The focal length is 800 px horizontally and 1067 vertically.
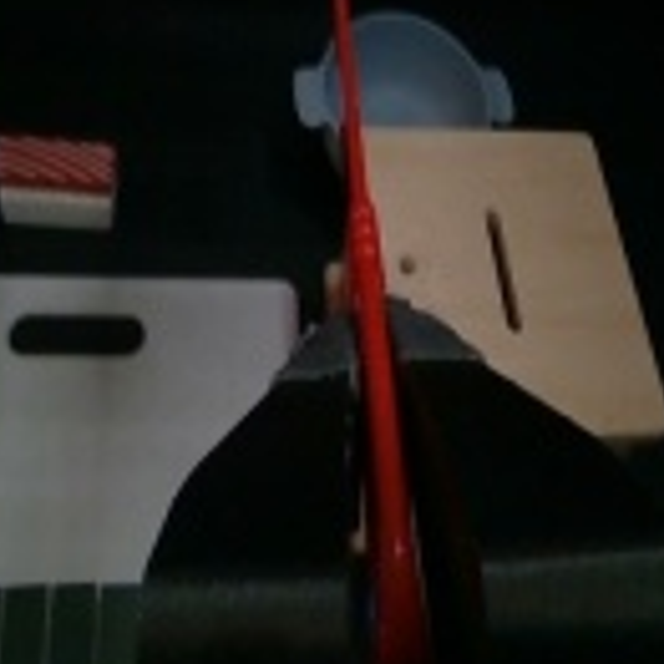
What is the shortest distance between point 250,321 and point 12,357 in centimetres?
14.3

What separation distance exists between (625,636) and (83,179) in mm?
473

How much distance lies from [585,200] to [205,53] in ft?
0.98

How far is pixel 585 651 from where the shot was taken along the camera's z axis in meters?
0.06

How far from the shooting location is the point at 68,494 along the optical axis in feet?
1.46

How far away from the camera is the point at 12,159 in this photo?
489mm

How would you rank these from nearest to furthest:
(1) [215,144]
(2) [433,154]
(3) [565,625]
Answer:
(3) [565,625] < (2) [433,154] < (1) [215,144]

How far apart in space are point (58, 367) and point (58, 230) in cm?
7.6

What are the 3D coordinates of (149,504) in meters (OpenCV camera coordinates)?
(-0.102, 0.072, 0.451)

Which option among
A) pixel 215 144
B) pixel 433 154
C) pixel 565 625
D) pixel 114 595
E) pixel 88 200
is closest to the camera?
pixel 565 625

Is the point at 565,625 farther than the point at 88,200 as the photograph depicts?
No

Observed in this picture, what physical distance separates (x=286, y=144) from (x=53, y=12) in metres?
0.19

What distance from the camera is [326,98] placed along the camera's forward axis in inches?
21.26

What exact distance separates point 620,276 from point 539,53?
0.27 meters

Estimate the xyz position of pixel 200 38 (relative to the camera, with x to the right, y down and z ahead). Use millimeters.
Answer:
(-101, -169, 596)

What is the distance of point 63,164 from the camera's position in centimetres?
49.3

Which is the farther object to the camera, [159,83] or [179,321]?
[159,83]

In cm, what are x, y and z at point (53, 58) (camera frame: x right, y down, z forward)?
(-20.2, -14.9, 56.4)

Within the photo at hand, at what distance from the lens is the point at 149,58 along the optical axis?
22.81 inches

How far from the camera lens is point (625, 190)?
608 millimetres

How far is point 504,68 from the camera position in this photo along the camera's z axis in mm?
638

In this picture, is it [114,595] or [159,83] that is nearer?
[114,595]

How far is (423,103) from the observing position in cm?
57.4
